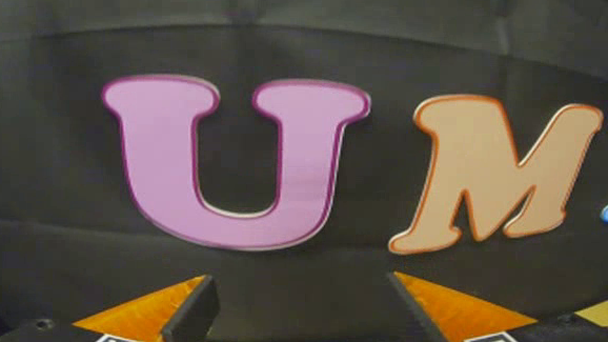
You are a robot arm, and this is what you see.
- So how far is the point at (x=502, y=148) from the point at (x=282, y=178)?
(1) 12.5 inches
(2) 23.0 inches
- (1) 12.5 inches
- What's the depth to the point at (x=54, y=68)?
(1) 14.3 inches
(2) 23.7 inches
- (1) 14.3 inches
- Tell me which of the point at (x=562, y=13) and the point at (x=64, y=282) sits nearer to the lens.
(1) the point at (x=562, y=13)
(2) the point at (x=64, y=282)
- (1) the point at (x=562, y=13)
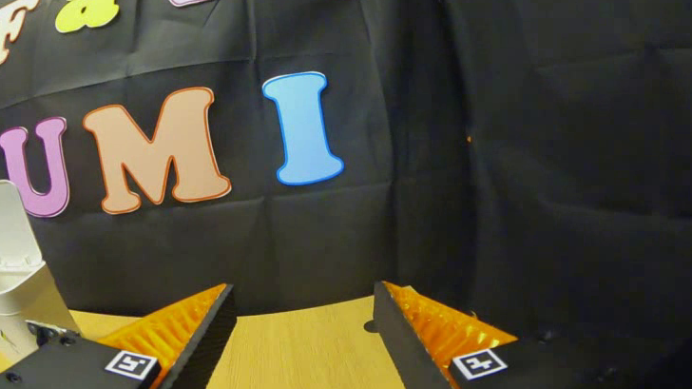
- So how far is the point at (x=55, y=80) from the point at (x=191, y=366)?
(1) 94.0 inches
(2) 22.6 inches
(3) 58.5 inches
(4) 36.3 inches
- (4) 36.3 inches
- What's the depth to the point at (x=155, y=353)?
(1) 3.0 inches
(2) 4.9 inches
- (1) 3.0 inches
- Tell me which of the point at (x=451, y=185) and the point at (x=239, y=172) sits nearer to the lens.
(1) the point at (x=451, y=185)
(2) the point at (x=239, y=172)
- (2) the point at (x=239, y=172)
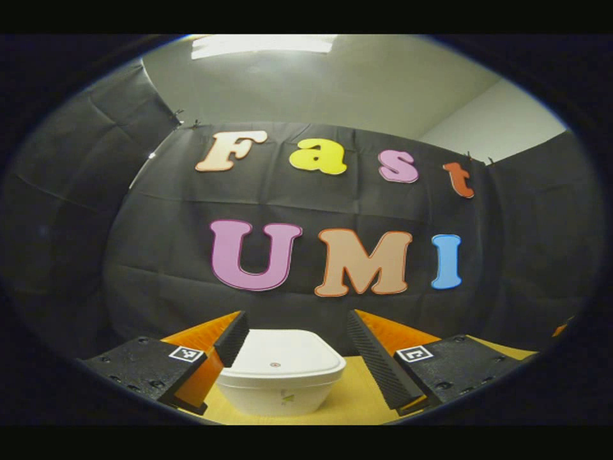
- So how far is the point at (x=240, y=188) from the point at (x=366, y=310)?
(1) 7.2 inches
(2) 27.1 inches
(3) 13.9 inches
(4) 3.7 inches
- (2) 27.1 inches
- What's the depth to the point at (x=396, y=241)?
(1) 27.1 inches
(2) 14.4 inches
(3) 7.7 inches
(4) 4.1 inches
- (1) 27.1 inches
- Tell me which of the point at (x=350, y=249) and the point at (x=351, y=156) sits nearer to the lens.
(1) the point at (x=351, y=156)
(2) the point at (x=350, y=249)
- (2) the point at (x=350, y=249)
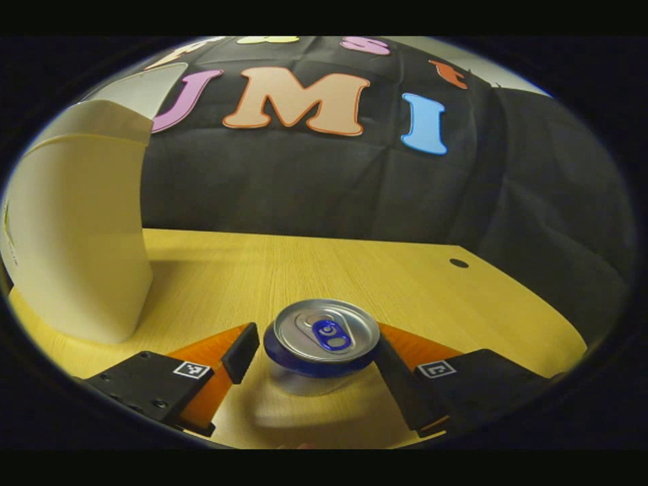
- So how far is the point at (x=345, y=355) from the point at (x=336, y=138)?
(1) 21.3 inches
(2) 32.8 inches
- (1) 21.3 inches
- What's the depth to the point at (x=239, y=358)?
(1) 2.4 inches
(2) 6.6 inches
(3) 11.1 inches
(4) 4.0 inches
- (4) 4.0 inches
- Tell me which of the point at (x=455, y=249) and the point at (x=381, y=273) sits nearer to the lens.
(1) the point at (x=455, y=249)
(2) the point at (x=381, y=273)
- (2) the point at (x=381, y=273)
